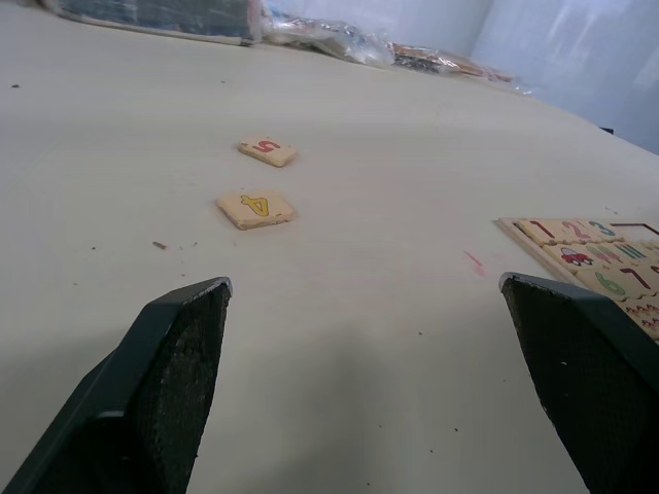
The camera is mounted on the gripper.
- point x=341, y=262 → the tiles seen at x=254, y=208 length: 0.055 m
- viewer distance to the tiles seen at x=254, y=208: 0.215 m
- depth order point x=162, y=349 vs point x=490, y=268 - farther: point x=490, y=268
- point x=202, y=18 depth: 0.482 m
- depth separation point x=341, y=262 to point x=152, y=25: 0.257 m
